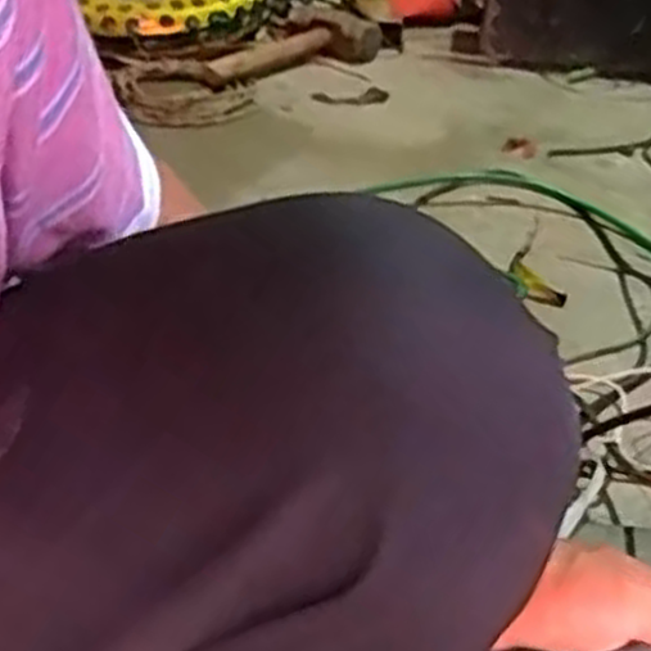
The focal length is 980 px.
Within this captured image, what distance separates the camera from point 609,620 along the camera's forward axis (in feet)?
1.270

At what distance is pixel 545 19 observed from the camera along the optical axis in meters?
1.616

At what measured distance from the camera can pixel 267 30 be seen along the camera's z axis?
166.0 cm

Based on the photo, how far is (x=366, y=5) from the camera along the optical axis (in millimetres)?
1687

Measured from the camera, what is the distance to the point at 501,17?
5.373 ft

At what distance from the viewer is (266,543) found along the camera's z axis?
0.202 m

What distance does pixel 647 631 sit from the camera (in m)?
0.392

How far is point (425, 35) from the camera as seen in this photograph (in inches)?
67.11
